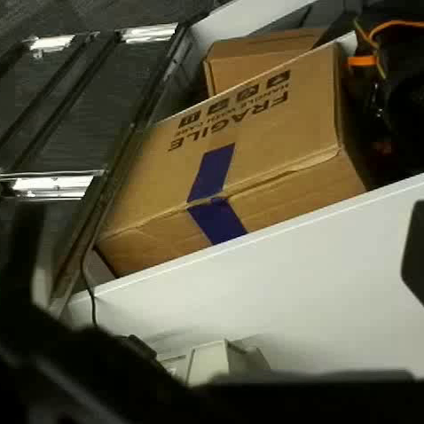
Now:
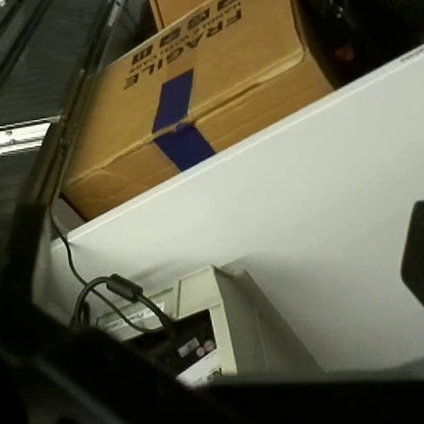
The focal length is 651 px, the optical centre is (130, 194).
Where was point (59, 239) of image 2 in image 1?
[86, 292]
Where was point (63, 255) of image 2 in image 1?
[87, 308]
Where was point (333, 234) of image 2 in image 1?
[348, 324]
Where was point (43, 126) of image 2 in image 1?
[87, 178]
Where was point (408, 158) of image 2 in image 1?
out of view
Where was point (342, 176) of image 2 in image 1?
[362, 272]
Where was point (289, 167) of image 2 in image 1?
[312, 256]
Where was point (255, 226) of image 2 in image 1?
[274, 306]
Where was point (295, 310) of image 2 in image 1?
hidden
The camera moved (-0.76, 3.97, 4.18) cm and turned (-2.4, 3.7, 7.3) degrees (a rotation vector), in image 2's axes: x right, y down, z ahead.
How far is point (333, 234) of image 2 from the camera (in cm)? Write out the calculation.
In image 1: (348, 324)
Lens distortion: small
Without the rotation = (348, 324) rotated by (2.4, -3.7, -7.3) degrees = (314, 268)
Parallax in y = 268 - 234 = 34 px
Pixels from centre = 268 - 194 = 74 px
Depth = (focal length × move down - pixels from centre × move ahead) / parallax = (651 × 3.97 - 74 × 4.18) / 34 = (2584.47 - 309.32) / 34 = 2275.15 / 34 = 66.9 cm
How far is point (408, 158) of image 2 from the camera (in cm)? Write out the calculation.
In image 1: out of view, so can't triangulate
Estimated depth ≈ 59.2 cm
